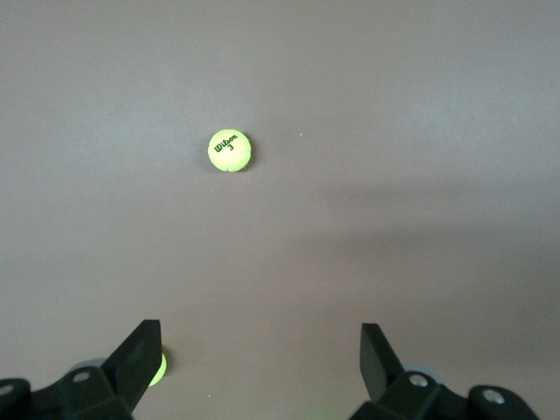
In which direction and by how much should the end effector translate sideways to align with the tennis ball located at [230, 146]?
Close to 3 inches left.

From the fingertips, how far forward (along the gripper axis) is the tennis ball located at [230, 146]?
Roughly 15 inches ahead of the tips.

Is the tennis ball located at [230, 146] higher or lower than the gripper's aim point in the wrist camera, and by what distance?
Around 5 inches up, I think.

